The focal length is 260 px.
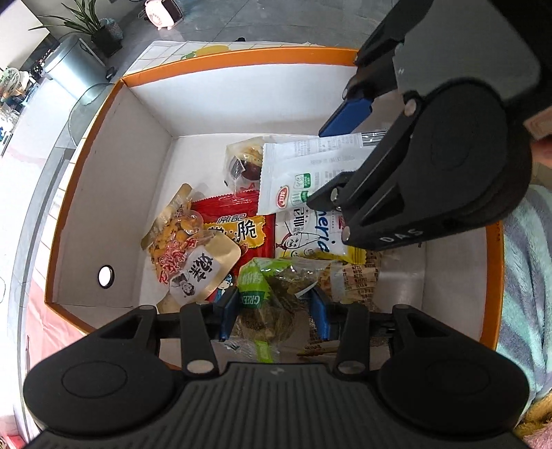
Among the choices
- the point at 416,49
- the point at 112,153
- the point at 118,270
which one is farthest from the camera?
the point at 118,270

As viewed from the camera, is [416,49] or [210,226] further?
[210,226]

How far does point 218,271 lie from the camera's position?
0.596ft

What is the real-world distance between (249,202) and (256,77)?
106 mm

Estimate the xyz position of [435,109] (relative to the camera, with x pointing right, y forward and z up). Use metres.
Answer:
(0.049, 0.062, 0.037)

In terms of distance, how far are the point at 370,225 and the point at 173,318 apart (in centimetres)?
8.8

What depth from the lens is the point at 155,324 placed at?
8.2cm

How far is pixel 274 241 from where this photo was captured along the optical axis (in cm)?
18.4

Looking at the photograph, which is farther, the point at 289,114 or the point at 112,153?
the point at 289,114

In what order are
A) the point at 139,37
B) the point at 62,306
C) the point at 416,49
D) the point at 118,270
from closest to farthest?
the point at 416,49
the point at 62,306
the point at 118,270
the point at 139,37

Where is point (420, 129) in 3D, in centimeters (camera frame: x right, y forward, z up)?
(4.6, 6.9, 3.3)

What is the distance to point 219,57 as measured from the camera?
0.542 ft

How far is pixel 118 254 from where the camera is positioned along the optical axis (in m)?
0.209

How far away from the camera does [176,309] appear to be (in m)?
0.177

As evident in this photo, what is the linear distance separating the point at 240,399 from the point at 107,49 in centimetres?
199.9

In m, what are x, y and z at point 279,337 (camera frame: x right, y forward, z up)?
(0.001, 0.125, -0.055)

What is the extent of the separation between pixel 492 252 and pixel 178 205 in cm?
22.8

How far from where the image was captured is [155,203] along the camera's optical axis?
0.811 ft

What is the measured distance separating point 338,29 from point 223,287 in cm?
117.5

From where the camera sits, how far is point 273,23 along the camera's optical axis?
0.910 metres

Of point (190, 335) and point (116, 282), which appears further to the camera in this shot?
point (116, 282)

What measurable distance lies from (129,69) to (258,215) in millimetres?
408

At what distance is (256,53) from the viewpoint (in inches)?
6.31
